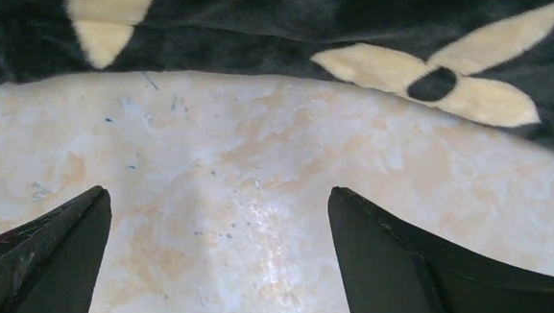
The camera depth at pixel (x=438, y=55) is 25.5 cm.
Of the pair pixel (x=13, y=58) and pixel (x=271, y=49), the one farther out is pixel (x=271, y=49).
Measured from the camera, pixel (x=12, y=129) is 24.4 cm away.
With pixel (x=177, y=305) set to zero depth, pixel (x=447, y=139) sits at 6.8 cm.
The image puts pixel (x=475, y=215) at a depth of 32.7 cm.
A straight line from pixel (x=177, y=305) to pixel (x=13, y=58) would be 17.3 cm long.
